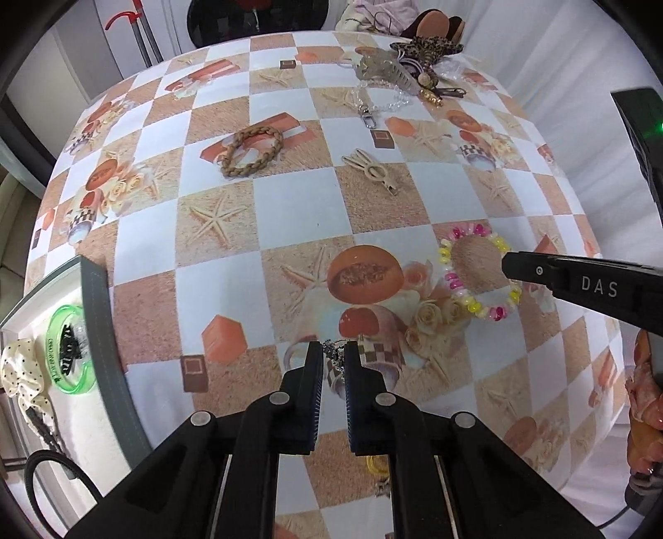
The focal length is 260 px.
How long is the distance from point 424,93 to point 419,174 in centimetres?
15.3

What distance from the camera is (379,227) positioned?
18.6cm

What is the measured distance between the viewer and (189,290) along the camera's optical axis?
0.159 m

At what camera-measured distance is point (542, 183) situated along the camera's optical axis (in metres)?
0.236

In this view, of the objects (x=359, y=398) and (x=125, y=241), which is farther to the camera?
(x=125, y=241)

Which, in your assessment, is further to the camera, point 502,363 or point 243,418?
point 502,363

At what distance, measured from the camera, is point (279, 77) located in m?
0.225

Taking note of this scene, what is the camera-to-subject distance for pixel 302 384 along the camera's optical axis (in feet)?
0.286

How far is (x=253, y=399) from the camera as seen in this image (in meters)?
0.146

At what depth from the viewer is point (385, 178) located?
0.652 feet

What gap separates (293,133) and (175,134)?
0.127 meters

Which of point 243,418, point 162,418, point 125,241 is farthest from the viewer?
point 125,241

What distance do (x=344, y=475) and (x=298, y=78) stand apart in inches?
15.13

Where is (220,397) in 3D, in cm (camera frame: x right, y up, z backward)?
(-7.5, -7.5, -14.3)

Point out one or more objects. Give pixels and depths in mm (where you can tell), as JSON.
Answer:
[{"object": "green bangle", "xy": [68, 348]}, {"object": "tablecloth", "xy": [290, 207], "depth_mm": 182}, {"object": "thin silver chain", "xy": [335, 355]}]

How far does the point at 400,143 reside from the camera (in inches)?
8.37

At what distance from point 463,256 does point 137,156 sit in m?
0.329

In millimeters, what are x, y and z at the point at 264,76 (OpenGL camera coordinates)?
(-84, 248, -224)
